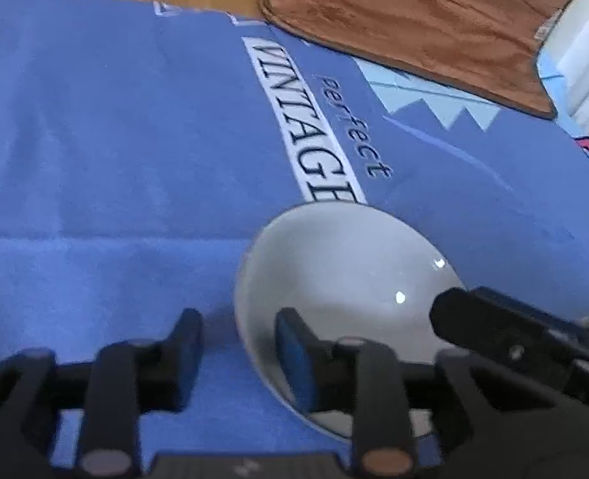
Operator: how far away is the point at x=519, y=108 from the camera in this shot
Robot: 44.9 centimeters.
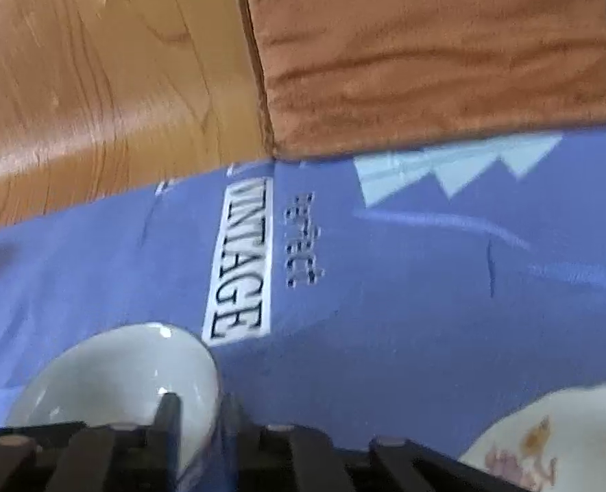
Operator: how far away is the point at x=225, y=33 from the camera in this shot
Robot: 42.5 centimeters.
